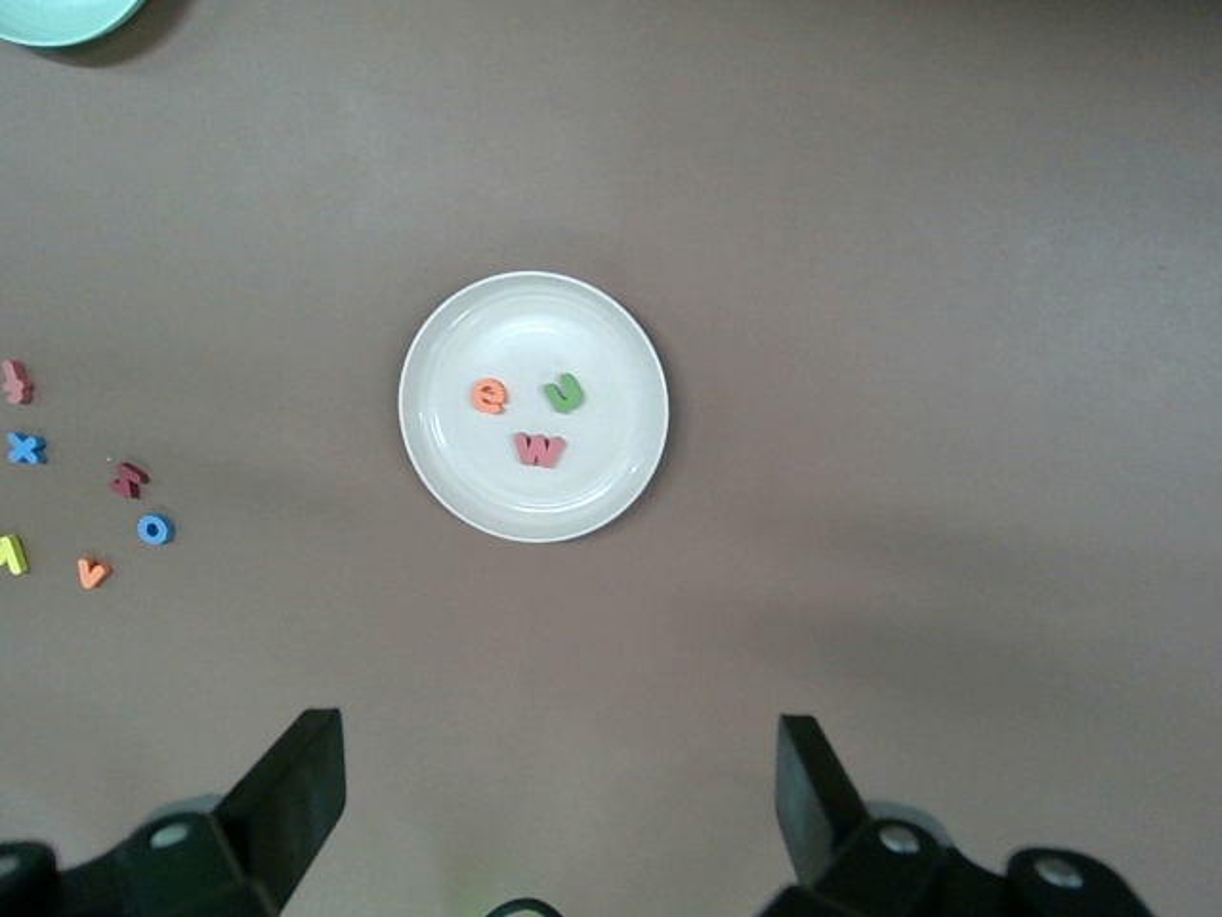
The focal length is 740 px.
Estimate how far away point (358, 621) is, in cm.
61.1
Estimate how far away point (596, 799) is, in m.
0.626
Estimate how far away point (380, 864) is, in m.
0.658
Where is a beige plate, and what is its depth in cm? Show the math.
Position in the image: (573, 503)
Endpoints: (398, 406), (669, 406)
Span in pixels = 669 − 398 = 271 px
True span ≈ 19.9 cm
Depth = focal length × true span ÷ span in pixels = 740 × 19.9 ÷ 271 = 54.3 cm
